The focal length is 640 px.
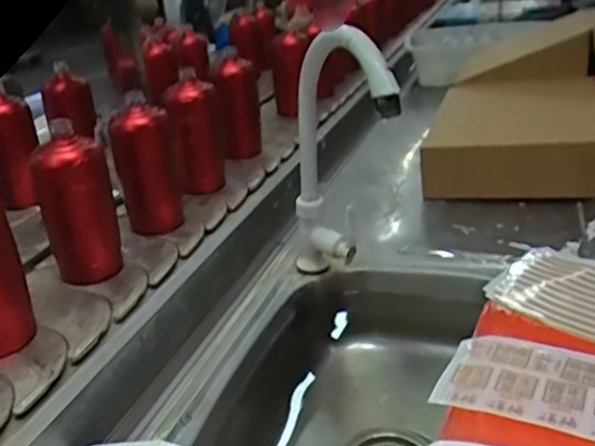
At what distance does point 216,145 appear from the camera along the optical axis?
1012 millimetres

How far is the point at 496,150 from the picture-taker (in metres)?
1.037

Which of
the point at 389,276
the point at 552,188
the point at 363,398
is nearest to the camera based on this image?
the point at 363,398

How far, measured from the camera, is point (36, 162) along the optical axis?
0.707m

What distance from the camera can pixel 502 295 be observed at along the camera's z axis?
0.740m

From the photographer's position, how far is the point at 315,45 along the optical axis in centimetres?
67.0

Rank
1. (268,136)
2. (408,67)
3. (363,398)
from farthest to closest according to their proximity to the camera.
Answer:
1. (408,67)
2. (268,136)
3. (363,398)

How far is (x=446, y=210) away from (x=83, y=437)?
585 mm

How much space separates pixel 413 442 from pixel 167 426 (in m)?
0.255

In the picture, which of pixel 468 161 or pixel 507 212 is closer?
pixel 507 212

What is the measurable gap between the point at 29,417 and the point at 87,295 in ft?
0.642

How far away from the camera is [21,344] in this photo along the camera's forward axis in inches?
25.17

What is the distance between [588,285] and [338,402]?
301mm

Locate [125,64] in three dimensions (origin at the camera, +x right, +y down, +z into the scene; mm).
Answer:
(-286, -263, 1055)

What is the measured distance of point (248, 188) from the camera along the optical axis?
3.336ft

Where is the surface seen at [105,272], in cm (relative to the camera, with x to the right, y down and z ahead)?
(-23.1, 5.9, 76.1)

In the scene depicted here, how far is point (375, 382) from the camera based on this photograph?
0.717m

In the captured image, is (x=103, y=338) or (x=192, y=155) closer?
(x=103, y=338)

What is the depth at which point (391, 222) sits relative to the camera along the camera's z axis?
94.1 centimetres

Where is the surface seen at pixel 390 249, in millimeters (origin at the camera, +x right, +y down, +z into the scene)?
(120, 34, 826)

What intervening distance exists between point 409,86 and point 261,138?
54.4 cm

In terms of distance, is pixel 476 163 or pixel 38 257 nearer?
pixel 38 257

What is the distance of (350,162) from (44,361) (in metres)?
0.654
